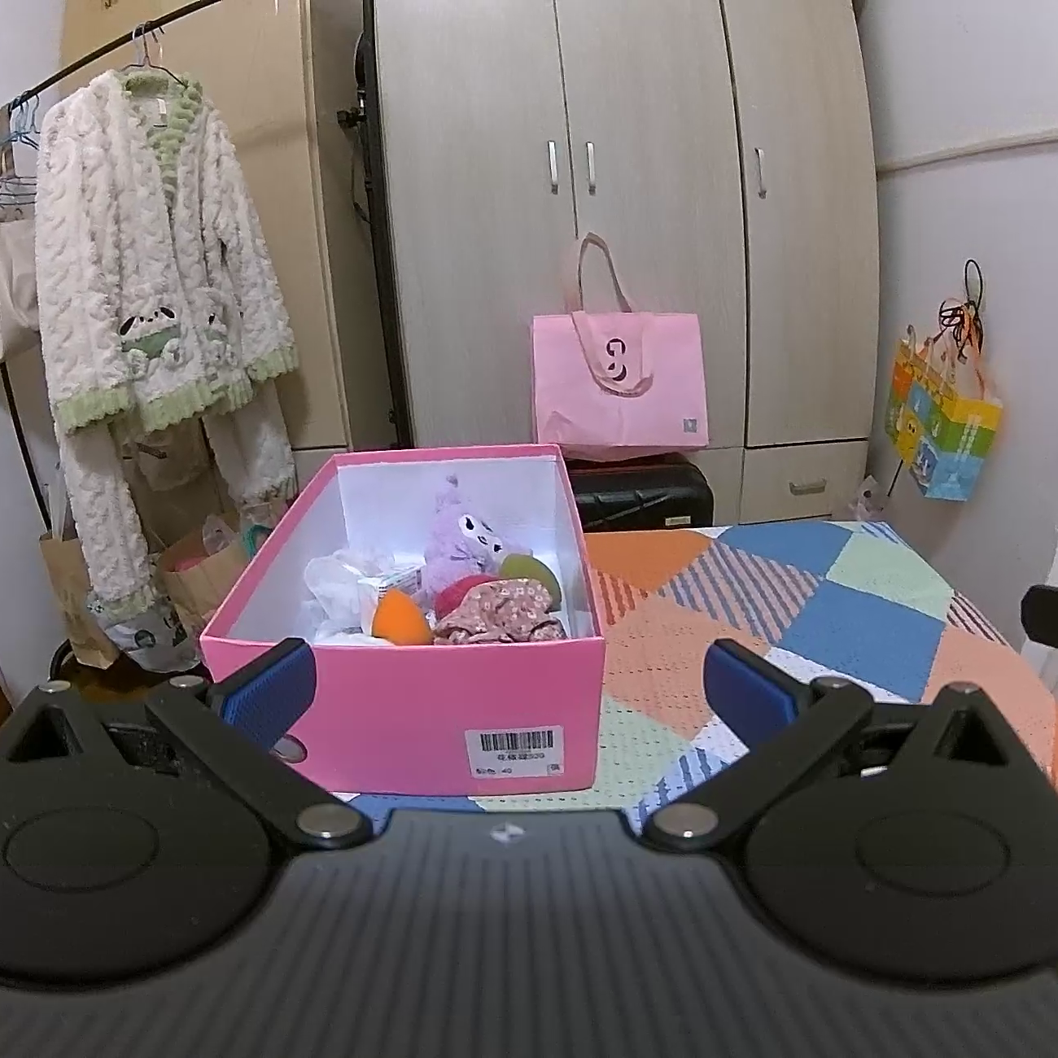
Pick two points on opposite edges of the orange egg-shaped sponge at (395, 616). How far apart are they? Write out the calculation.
Real size ≈ 3.9 cm
Opposite edges: (375, 608), (431, 631)
Size in the image = √((431 - 375)² + (631 - 608)²) = 61 px
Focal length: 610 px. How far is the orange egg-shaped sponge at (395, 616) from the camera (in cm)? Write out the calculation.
Distance from the camera = focal length × real size / size in the image = 610 × 3.9 / 61 = 39.0 cm
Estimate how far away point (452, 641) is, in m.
0.38
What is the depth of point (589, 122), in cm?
96.7
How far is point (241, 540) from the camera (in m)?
1.09
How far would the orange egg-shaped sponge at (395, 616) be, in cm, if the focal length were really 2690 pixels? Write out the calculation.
Distance from the camera = focal length × real size / size in the image = 2690 × 3.9 / 61 = 172.0 cm
